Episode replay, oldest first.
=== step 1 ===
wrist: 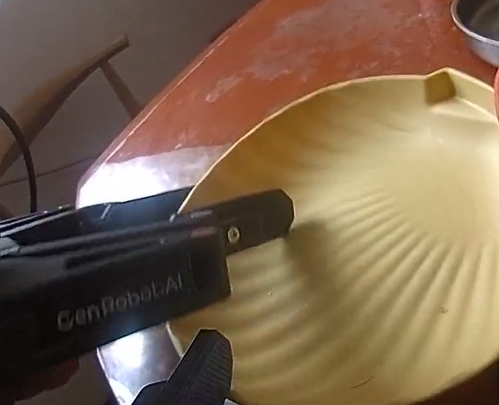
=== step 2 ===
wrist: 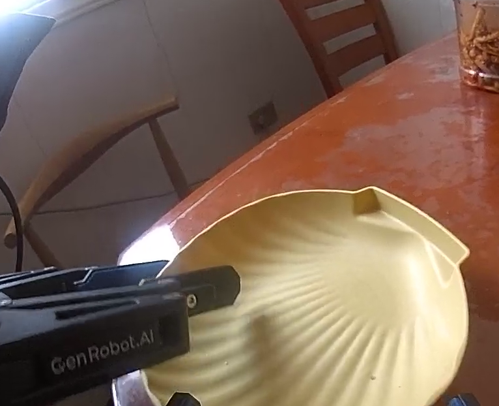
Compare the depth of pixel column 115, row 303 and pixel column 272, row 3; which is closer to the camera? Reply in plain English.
The nearer one is pixel column 115, row 303.
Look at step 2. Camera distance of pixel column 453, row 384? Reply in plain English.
Maybe 13 centimeters.
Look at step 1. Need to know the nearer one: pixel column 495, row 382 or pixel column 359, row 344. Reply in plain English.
The closer one is pixel column 495, row 382.
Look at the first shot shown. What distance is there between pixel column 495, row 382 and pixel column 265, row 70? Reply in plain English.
The distance is about 27 centimeters.
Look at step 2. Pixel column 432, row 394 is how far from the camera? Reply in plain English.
Depth: 10 centimeters.
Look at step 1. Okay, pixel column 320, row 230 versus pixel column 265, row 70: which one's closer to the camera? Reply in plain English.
Pixel column 320, row 230 is the nearer one.
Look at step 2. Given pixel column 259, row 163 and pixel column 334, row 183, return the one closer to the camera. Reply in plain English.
That's pixel column 334, row 183.
